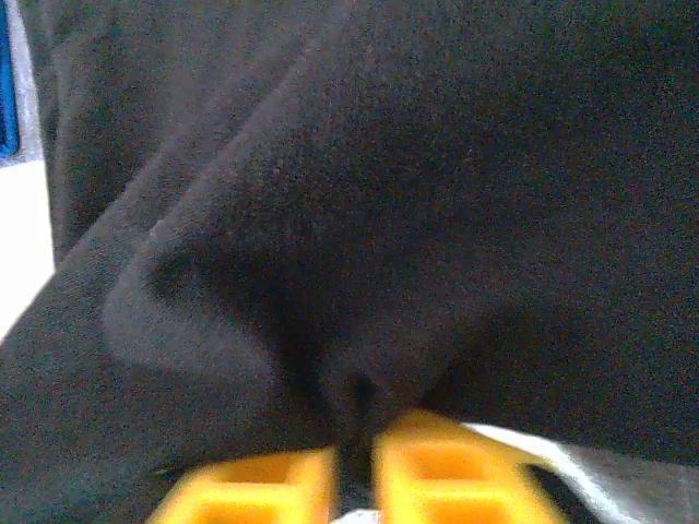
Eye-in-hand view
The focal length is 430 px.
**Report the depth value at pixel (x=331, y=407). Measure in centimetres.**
Roughly 7.5 cm.

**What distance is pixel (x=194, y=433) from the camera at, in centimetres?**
Somewhere near 7.0 cm.

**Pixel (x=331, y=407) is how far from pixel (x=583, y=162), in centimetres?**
About 6.3 cm, straight-line.

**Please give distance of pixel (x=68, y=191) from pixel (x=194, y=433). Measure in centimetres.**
It comes to 14.8 cm.

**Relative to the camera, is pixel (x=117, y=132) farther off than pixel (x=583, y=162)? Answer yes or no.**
yes

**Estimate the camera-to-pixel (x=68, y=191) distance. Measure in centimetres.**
Close to 17.2 cm.

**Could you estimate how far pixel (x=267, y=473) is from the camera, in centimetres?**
About 6.9 cm from the camera.

